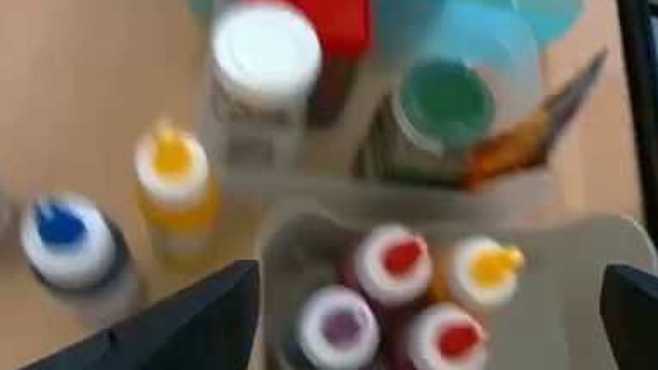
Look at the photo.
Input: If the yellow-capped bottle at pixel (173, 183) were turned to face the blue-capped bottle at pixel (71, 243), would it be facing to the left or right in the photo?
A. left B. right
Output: A
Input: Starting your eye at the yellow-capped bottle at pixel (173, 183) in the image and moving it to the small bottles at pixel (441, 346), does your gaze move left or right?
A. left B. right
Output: B
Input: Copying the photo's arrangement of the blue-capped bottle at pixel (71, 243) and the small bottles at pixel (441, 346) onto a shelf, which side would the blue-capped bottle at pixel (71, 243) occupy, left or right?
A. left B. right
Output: A
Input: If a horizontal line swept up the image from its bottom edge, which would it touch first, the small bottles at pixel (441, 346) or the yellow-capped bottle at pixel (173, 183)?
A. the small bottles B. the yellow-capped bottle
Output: A
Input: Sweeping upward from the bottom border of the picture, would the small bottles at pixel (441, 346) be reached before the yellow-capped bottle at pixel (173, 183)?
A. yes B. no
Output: A
